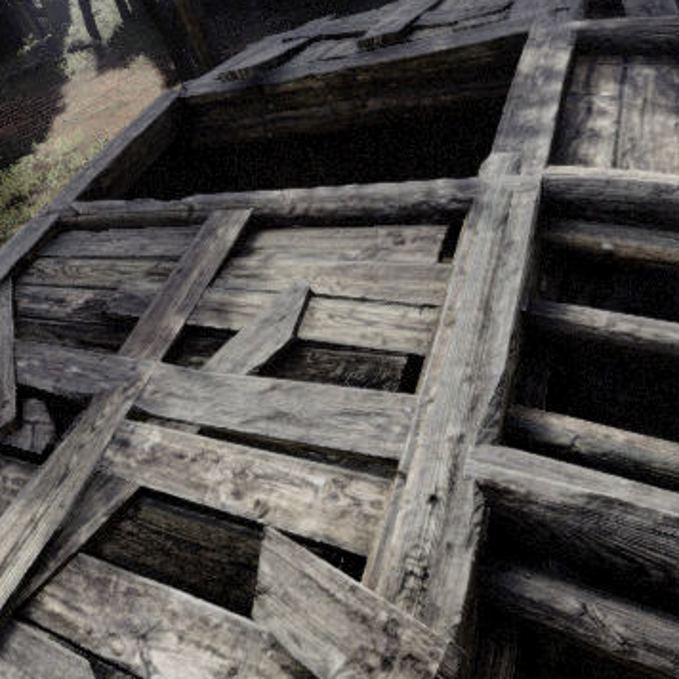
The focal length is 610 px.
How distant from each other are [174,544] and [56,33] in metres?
27.3

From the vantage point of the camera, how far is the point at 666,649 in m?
2.73

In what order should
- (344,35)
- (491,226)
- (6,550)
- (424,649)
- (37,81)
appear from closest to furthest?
(424,649) → (6,550) → (491,226) → (344,35) → (37,81)

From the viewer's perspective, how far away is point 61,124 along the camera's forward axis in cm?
1677

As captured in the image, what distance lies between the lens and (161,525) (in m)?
3.31

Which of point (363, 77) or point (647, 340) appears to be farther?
point (363, 77)

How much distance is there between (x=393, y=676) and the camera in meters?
2.36

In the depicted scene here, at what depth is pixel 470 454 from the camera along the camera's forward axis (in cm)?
304

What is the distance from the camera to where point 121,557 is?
3239 mm

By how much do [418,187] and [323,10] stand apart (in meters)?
16.3

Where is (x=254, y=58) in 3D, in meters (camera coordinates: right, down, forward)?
(-1.15, -3.85, 7.88)

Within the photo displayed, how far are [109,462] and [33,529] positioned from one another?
0.54m

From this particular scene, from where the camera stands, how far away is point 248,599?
116 inches

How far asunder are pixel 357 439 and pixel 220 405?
0.88 metres

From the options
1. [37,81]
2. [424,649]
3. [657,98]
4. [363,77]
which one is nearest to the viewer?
[424,649]

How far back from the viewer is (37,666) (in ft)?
9.53

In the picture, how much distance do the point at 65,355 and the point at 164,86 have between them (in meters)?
15.1

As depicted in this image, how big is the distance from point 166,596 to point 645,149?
168 inches

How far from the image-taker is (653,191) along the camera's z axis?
414 centimetres

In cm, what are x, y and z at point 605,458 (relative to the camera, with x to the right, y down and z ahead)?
(122, 54, 327)

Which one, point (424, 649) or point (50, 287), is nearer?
point (424, 649)

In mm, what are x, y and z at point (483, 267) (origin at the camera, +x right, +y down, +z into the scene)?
(825, -445, 3812)

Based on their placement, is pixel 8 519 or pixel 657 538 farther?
pixel 8 519
